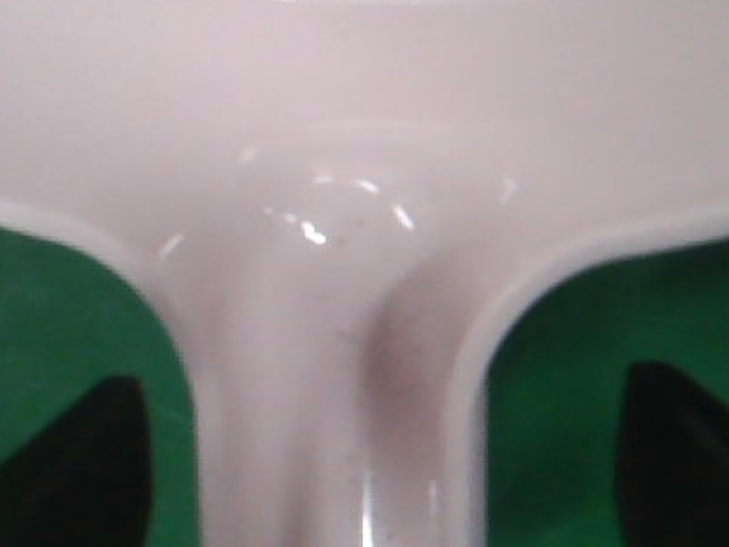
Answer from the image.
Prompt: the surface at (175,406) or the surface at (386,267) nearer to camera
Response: It looks like the surface at (386,267) is nearer.

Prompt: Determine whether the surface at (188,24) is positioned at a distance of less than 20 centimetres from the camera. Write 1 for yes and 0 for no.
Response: 1

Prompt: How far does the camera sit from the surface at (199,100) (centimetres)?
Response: Somewhere near 12.0 centimetres.

